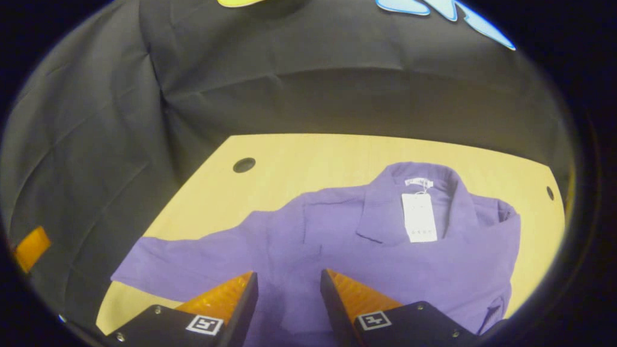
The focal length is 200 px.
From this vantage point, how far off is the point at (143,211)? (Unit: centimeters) Around 60.0 cm.
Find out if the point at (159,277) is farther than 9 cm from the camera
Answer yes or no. yes
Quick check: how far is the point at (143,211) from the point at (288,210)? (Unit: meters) The distance is about 0.776 m.
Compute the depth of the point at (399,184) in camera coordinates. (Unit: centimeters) The depth is 29.0 cm.
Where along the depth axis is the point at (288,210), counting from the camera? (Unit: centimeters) Roughly 28.0 cm.
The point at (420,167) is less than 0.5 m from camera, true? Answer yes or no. yes
